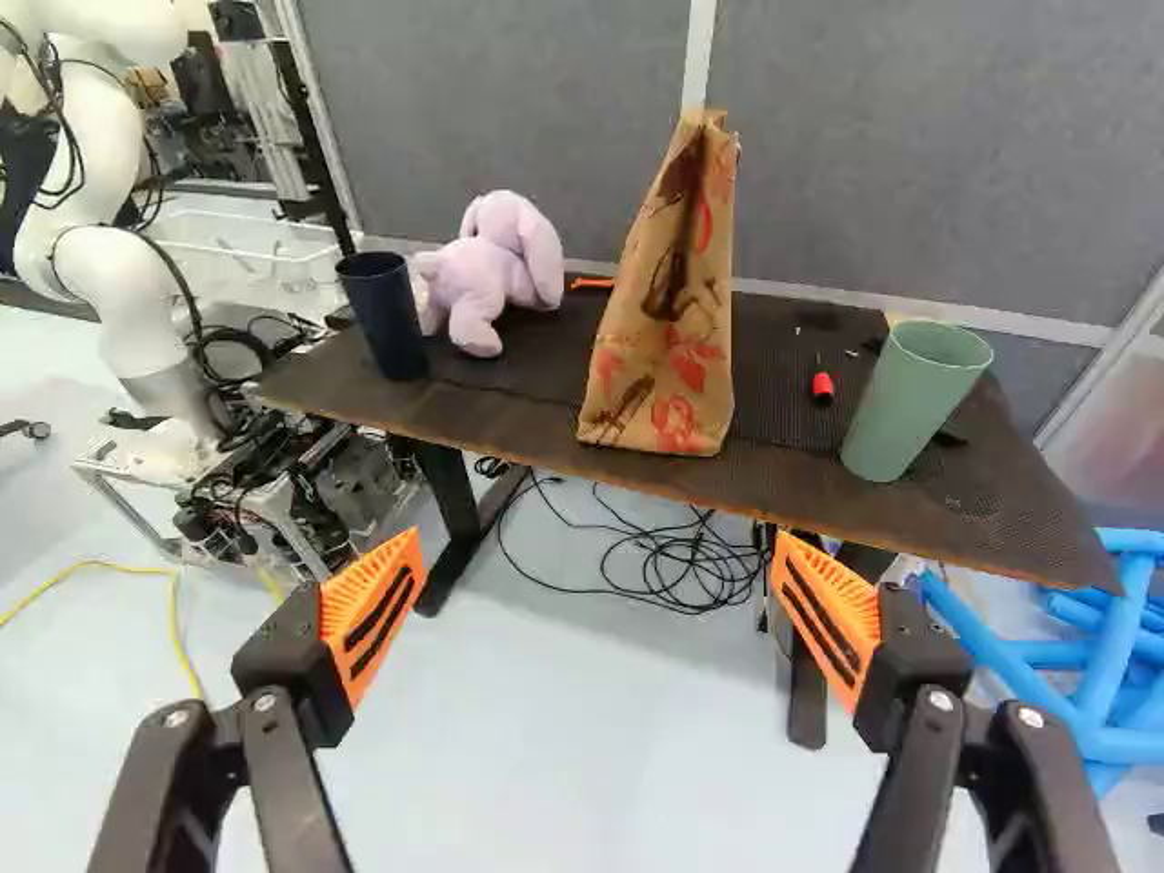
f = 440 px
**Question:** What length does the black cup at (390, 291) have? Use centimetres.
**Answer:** About 17.6 centimetres, I think.

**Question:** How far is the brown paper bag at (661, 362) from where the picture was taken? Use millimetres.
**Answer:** 501 millimetres, roughly.

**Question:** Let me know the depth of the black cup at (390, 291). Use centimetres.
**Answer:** Estimated at 56.3 centimetres.

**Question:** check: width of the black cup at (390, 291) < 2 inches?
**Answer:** no

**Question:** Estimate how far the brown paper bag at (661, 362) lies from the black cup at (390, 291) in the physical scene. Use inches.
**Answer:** Best guess: 14.4 inches.

